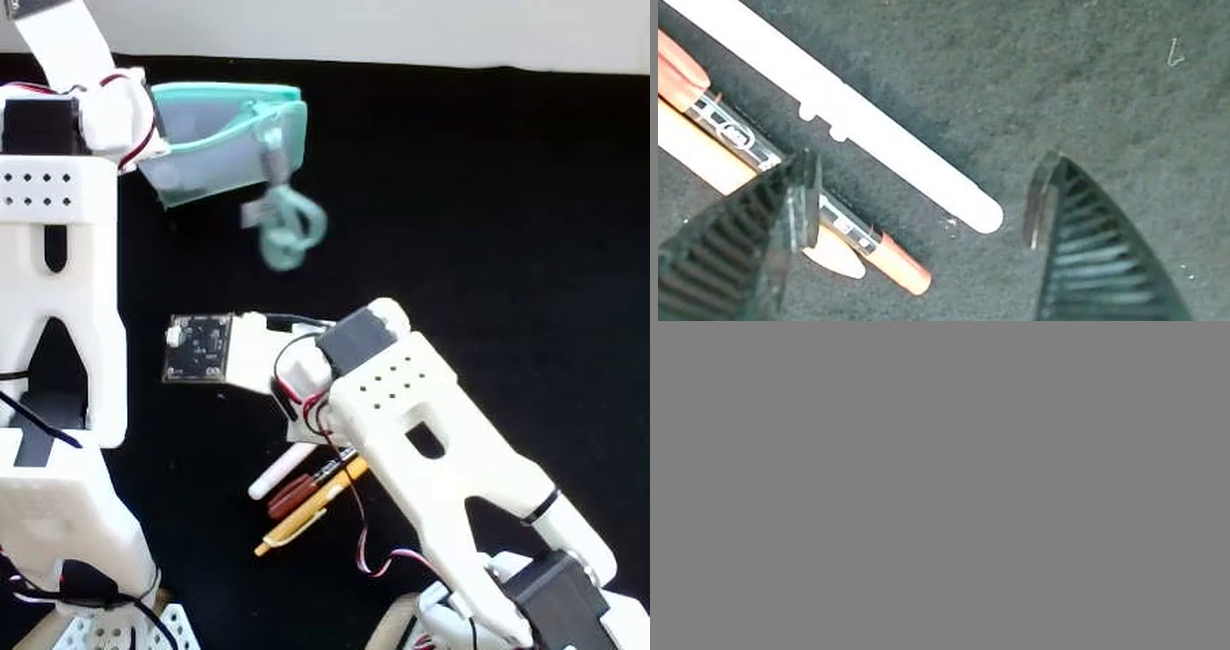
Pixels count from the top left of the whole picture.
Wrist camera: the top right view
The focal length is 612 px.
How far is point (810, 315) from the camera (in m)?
0.216
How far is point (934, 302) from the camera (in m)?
0.222
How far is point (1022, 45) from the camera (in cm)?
19.6
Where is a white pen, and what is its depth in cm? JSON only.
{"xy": [805, 83], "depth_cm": 18.8}
